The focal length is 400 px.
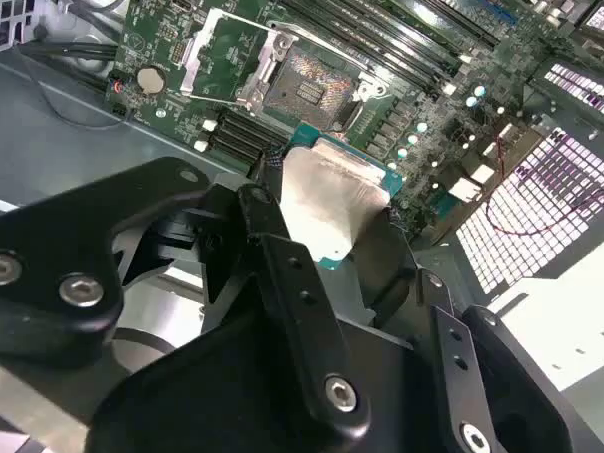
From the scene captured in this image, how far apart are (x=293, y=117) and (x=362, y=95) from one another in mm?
57

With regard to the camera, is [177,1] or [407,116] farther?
[407,116]

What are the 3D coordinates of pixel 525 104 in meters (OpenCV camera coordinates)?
(0.178, -0.097, 0.312)

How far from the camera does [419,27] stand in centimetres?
27.9

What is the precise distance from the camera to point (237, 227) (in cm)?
10.4

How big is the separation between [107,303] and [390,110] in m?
0.29

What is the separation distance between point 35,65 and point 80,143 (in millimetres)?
92

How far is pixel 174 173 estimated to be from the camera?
9.9 cm

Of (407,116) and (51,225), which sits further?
(407,116)

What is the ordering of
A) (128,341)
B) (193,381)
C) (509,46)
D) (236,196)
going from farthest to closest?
(128,341) → (509,46) → (236,196) → (193,381)

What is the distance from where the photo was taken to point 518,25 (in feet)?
0.90

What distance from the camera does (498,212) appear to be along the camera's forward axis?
1.002 ft

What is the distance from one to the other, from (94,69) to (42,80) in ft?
0.13

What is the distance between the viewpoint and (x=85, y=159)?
266 mm

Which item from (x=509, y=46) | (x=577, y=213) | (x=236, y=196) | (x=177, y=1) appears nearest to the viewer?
(x=236, y=196)

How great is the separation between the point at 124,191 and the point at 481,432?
8.3 cm

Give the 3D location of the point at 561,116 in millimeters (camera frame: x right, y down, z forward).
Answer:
(186, -79, 281)

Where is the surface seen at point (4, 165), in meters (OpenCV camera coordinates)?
(-0.171, -0.035, 0.224)

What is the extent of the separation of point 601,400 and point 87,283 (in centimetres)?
67.9

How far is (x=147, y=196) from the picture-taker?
0.09 meters

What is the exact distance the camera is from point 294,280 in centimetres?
8.1

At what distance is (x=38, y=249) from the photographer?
6.3cm
